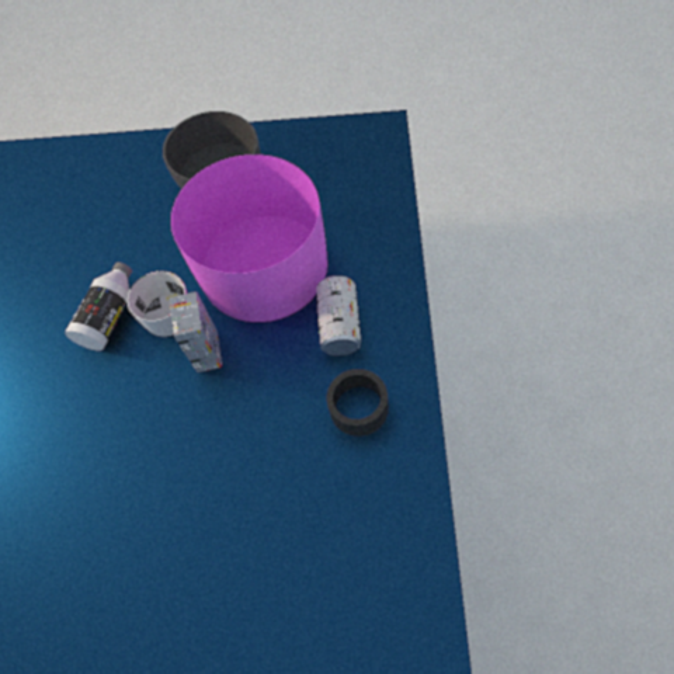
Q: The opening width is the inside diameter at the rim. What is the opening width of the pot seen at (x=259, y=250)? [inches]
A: 9.3
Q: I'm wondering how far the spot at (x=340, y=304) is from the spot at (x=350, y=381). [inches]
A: 5.1
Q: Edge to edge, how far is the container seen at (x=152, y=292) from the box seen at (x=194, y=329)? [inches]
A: 0.7
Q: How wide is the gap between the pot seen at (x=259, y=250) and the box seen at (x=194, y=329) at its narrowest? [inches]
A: 1.2
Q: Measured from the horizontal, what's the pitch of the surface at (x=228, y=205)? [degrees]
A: 87
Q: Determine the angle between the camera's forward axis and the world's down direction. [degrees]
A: 29
